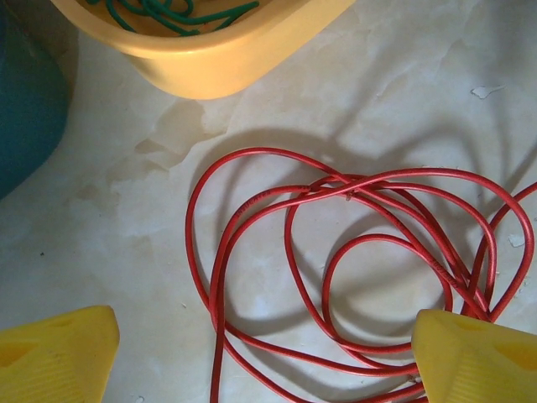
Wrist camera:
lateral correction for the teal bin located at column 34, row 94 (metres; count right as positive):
-0.09
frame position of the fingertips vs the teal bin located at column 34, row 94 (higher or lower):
lower
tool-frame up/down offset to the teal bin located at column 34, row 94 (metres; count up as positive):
0.05
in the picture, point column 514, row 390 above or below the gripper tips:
below
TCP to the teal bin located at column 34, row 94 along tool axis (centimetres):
7
